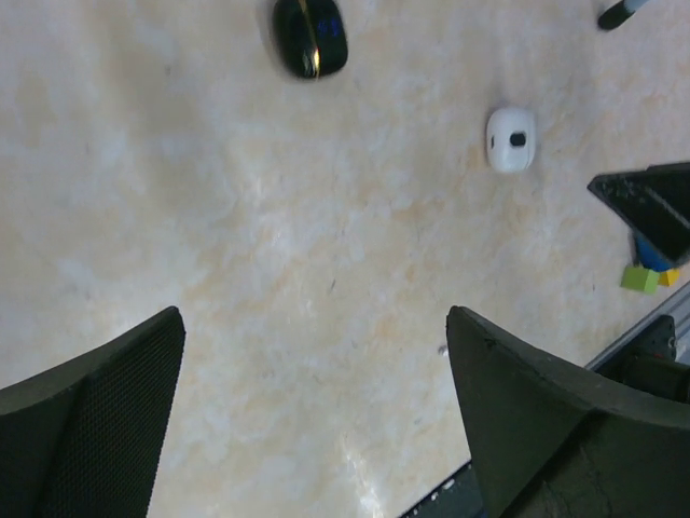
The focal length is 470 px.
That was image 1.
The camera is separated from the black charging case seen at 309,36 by 278 millimeters.
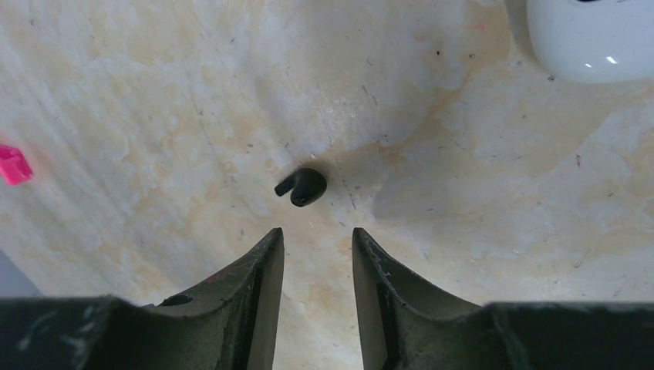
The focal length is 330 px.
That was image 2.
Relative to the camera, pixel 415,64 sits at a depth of 115 millimeters.
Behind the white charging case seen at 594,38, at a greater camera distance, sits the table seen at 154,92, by 105 millimeters.
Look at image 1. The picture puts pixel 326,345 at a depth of 347 millimeters.
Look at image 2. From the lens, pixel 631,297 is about 122 millimeters away.
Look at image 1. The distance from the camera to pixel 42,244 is 238 millimeters.
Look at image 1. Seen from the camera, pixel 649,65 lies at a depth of 519 millimeters.
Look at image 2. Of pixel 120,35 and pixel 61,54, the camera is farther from pixel 61,54.
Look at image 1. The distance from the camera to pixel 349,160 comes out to 334 millimeters.
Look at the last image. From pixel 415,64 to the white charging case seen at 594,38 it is 51 millimeters.
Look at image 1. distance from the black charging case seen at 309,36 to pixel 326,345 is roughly 210 millimeters
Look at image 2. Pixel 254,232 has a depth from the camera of 202 millimeters.
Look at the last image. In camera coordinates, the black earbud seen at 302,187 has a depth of 154 millimeters.
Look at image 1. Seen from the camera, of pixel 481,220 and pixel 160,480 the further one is pixel 481,220.
